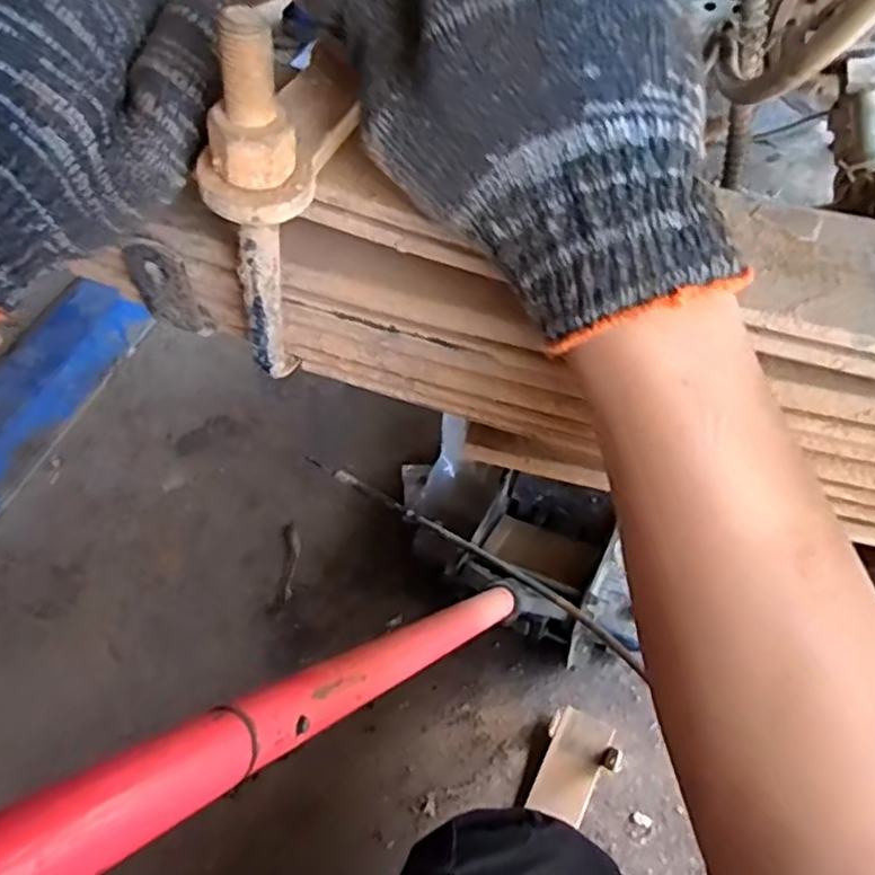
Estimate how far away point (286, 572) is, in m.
1.05
